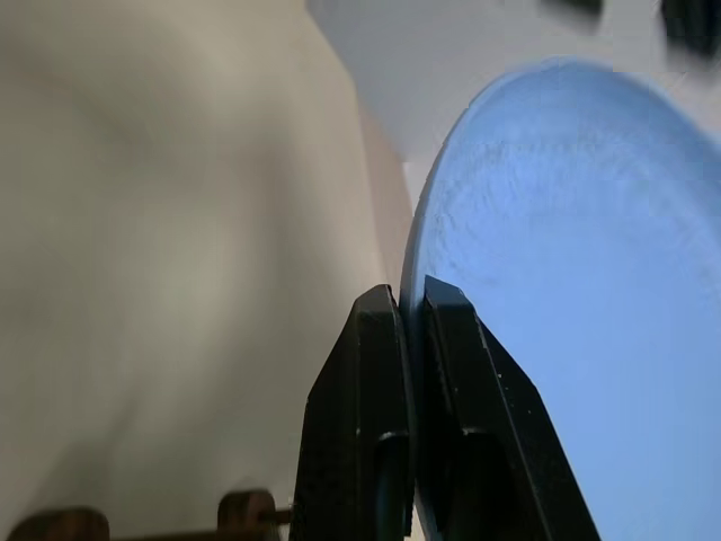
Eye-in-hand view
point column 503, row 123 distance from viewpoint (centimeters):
13.3
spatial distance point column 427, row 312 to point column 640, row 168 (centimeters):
14.2
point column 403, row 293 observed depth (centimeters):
8.3
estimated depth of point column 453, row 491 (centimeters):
6.1
